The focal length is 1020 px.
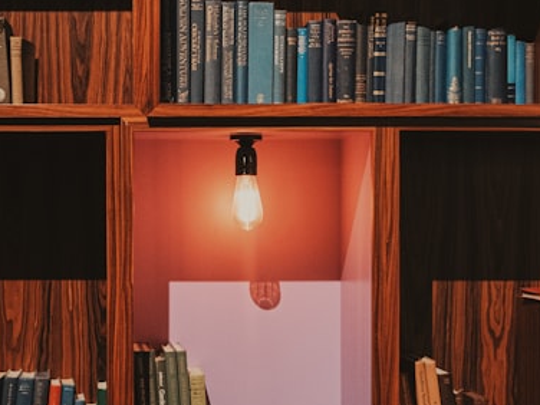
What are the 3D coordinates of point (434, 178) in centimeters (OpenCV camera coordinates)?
(37, -5, 246)

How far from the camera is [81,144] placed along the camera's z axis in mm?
2291

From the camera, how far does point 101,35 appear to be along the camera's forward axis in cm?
233

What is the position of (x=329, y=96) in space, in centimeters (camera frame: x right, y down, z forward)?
(12, -22, 221)

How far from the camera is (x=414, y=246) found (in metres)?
2.44

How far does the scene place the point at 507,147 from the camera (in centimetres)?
249

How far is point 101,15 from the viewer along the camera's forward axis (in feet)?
7.64

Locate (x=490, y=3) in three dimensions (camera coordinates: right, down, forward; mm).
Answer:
(494, -452, 2488)

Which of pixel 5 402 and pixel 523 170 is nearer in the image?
pixel 5 402

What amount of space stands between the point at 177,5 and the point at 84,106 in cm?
30

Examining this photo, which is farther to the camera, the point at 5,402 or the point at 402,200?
the point at 402,200

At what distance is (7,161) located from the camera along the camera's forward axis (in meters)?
2.28

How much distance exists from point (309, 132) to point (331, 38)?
262 millimetres

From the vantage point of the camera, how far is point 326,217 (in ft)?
7.85

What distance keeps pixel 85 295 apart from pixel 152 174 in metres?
0.32

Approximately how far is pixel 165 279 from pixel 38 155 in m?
0.41

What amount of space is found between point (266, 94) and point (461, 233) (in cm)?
61

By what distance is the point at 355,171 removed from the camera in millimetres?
2220

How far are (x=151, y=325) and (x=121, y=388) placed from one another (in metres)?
0.33

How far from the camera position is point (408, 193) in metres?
2.45
